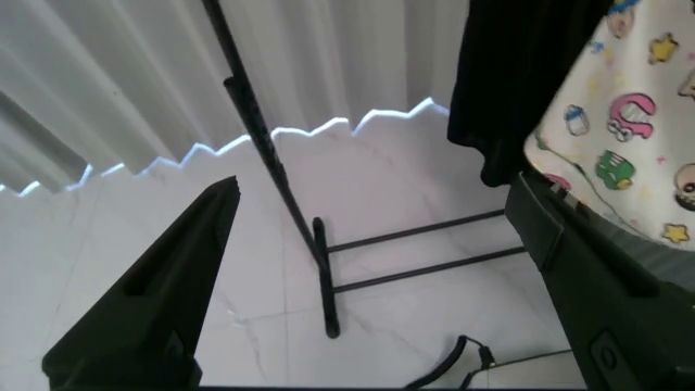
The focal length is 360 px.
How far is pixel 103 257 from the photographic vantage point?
1.287 m

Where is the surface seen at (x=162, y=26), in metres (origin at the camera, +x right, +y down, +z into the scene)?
(-0.555, -0.524, 1.068)

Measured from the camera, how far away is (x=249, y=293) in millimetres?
1138

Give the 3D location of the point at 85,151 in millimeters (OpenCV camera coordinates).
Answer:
(-1051, -188, 1419)

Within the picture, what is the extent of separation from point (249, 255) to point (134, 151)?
27.32 inches

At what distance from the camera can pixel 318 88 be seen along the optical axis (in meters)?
1.341

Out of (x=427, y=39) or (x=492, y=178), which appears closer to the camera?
(x=492, y=178)

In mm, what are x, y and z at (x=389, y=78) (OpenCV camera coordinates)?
(174, -454, 1342)

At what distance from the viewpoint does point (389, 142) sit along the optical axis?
1.421 m

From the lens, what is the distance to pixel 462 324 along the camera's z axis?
3.261 feet

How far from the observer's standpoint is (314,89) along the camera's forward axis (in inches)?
52.77

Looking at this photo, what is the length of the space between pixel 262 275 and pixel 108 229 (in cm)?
68.8

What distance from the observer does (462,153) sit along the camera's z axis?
52.88 inches

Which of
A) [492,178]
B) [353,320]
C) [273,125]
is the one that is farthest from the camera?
[273,125]

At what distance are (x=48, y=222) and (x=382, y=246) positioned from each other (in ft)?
4.440

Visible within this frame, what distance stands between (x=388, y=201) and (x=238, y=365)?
2.324ft

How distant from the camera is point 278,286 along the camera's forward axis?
1.140m

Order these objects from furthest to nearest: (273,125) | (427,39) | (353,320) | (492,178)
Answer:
(273,125) → (427,39) → (353,320) → (492,178)

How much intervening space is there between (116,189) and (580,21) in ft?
5.365

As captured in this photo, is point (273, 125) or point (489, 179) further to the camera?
point (273, 125)

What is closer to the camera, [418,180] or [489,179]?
[489,179]

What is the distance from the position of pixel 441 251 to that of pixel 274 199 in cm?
63.5

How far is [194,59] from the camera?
1.169 meters
